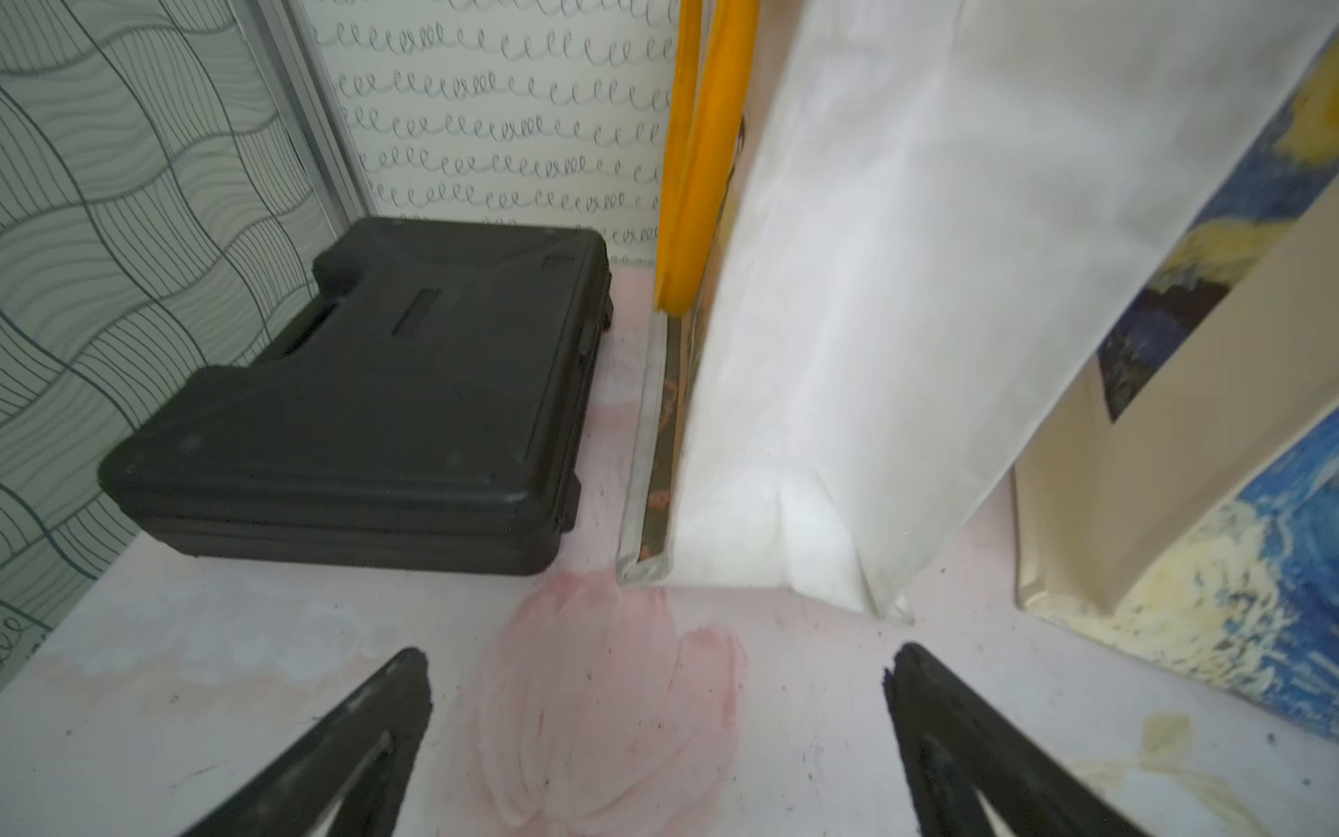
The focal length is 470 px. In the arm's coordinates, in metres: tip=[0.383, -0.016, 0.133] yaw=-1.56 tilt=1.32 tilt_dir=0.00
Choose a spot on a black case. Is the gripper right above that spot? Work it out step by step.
Black case: at (383, 446)
Going straight down, the gripper lands at: (652, 808)
Gap right in the image: about -0.114 m
Gap up in the image: about 0.099 m
Image right, in the arm's axes = (cos(yaw), sin(yaw)) = (cos(-1.56), sin(-1.56)) = (0.011, -1.000)
Image up, in the arm's axes = (-sin(yaw), cos(yaw)) = (1.000, 0.011)
Move = gap right * image right + gap up * image up = -0.114 * (0.011, -1.000) + 0.099 * (1.000, 0.011) = (0.098, 0.115) m
New position = tip + move = (0.383, -0.016) + (0.098, 0.115) = (0.481, 0.099) m
Distance to move = sqrt(0.098^2 + 0.115^2) = 0.151 m
Lined up (within 0.02 m)? 0.151 >= 0.02, so no
